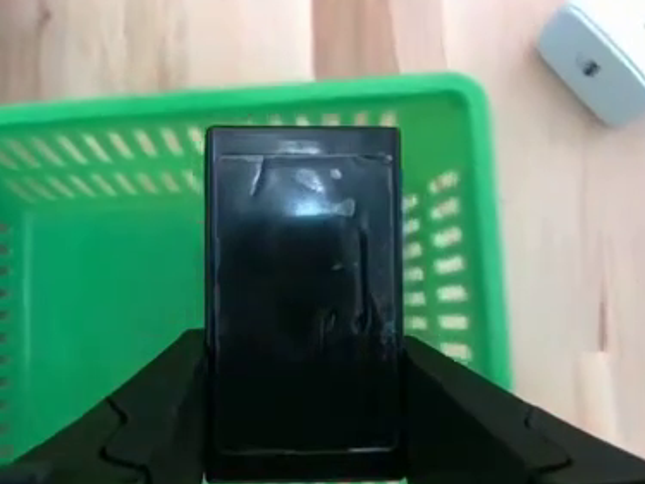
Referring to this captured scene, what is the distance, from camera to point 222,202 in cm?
9.6

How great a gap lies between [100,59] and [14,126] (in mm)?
72

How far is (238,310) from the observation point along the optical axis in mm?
94

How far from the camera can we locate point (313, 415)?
93 millimetres

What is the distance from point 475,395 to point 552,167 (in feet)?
0.425

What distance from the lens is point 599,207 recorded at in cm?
18.9

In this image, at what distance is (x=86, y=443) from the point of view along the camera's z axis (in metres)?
0.061

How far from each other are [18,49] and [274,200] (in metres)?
0.154

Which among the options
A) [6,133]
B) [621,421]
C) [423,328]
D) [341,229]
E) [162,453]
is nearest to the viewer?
[162,453]

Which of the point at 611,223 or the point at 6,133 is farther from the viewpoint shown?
the point at 611,223

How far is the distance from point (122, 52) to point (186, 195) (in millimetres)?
61

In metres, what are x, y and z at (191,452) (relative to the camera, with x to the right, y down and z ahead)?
(-0.019, 0.030, 0.078)

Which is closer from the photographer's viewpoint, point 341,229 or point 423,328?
point 341,229

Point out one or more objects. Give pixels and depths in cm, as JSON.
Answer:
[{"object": "small bright-green tray", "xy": [42, 293], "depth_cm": 17.8}]

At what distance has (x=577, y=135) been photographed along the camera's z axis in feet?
0.633

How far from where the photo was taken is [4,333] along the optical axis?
170 millimetres

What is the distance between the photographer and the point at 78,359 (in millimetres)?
175

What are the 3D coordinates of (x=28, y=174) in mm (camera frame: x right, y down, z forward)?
(-87, -20, 157)
